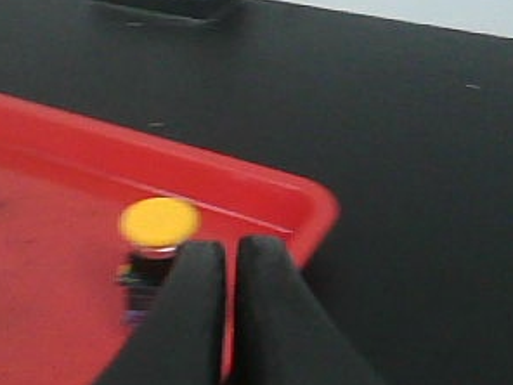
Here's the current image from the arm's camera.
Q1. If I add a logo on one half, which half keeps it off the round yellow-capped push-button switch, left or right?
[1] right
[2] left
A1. 1

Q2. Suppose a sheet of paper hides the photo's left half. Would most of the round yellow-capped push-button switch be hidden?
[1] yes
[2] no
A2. 1

